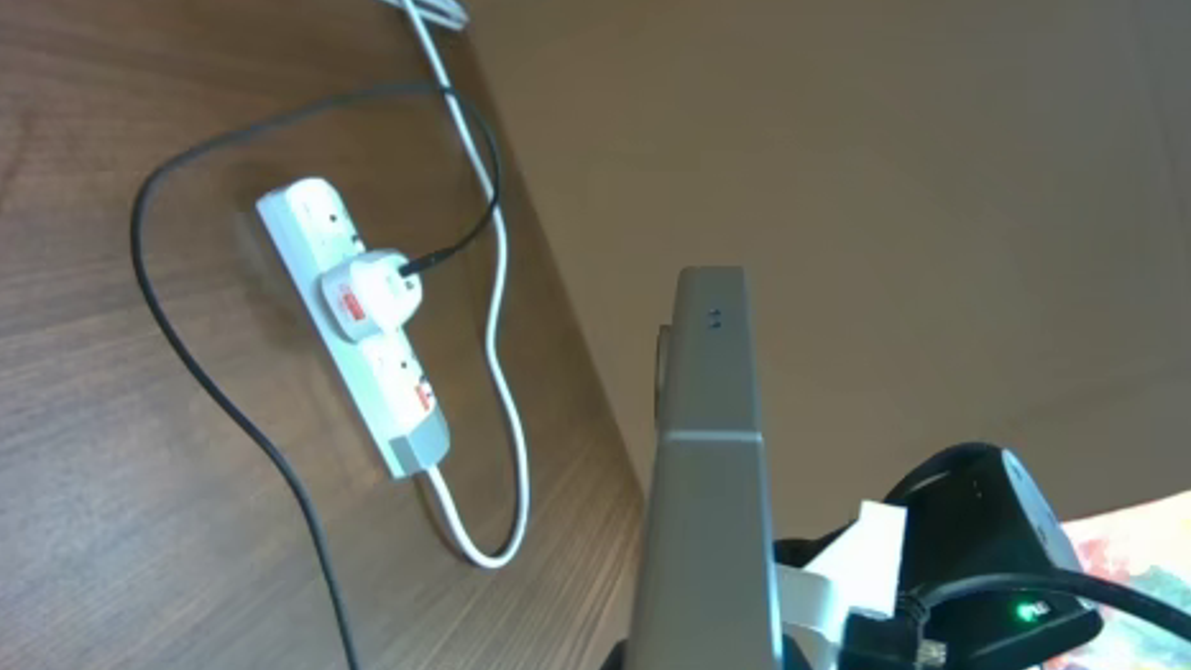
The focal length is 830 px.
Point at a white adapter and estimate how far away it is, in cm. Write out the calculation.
Location: (361, 300)
Edges: (305, 179), (443, 456)
Apparent span = √((443 - 305)² + (456 - 179)²) = 309 px
Actual span ≈ 20.3 cm
Distance = focal length × actual span / apparent span = 830 × 20.3 / 309 = 54.5 cm
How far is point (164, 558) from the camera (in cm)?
38.6
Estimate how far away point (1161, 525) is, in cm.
221.4
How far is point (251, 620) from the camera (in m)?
0.424
